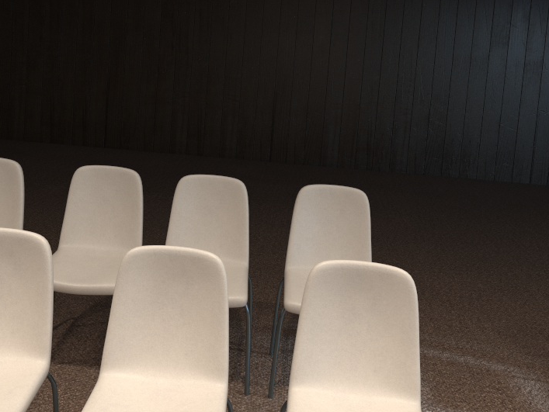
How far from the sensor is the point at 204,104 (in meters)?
8.50

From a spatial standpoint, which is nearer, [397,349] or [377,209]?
[397,349]

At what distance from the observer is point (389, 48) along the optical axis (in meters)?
8.27

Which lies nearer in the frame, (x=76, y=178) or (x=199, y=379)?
(x=199, y=379)

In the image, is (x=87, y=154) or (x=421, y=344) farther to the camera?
(x=87, y=154)

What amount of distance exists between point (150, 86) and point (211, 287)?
21.2 feet

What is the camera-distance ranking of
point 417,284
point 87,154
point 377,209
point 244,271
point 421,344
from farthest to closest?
point 87,154
point 377,209
point 417,284
point 421,344
point 244,271

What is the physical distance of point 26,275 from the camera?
2437mm

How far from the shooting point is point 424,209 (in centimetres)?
696

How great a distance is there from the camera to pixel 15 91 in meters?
8.52

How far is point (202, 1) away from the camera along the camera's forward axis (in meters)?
8.18

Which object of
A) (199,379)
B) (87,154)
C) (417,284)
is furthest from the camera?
(87,154)

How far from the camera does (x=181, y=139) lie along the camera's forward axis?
28.3ft

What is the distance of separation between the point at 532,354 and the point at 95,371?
2.34m

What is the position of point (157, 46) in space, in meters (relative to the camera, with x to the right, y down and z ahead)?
(-1.48, -1.99, 8.34)

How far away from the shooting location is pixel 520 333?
14.0 ft

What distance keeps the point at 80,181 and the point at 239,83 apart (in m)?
5.13

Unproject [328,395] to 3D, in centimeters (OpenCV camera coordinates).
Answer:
(18, 62, 242)

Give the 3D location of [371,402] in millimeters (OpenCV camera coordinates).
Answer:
(316, 637, 2411)

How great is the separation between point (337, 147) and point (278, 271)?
157 inches

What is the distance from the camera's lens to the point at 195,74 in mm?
8409

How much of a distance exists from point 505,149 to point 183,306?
6961 mm

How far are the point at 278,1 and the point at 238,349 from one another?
5.51m
